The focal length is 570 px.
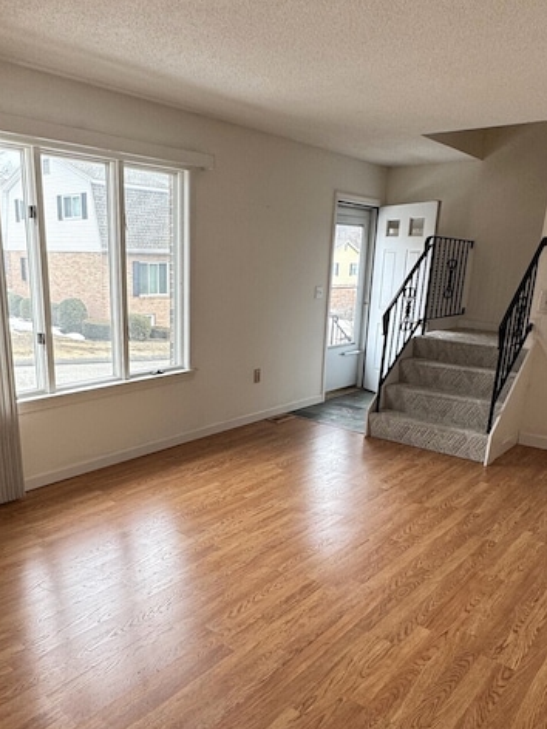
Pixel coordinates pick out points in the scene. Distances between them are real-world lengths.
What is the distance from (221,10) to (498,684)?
9.79 feet

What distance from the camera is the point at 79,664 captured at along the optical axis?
6.72 ft

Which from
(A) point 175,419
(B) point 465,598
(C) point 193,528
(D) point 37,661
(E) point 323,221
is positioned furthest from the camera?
(E) point 323,221

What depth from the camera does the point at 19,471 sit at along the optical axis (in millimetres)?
3479

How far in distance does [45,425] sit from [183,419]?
1305 millimetres

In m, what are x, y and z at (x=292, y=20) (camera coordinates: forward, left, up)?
(2.76, -0.07, 1.52)

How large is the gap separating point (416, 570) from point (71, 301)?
2.74 meters

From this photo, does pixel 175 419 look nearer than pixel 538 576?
No

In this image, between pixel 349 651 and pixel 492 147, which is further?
pixel 492 147

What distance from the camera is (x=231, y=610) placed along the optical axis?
2464mm

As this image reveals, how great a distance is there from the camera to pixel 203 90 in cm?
391

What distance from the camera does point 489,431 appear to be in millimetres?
4711

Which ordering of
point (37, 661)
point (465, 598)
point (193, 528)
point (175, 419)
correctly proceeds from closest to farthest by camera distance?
point (37, 661), point (465, 598), point (193, 528), point (175, 419)

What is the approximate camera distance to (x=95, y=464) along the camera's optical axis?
161 inches

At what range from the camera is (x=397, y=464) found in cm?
451

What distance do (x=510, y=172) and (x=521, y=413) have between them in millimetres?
2726

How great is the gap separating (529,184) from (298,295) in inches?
104

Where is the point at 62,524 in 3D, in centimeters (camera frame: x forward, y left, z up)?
(322, 126, -96)

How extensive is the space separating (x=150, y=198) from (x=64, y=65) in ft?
3.56

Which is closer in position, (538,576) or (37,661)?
(37,661)

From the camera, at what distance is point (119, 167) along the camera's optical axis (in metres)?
4.02

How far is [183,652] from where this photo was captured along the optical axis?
7.09 feet

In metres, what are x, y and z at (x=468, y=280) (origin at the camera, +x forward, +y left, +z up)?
(6.79, -2.16, 0.89)
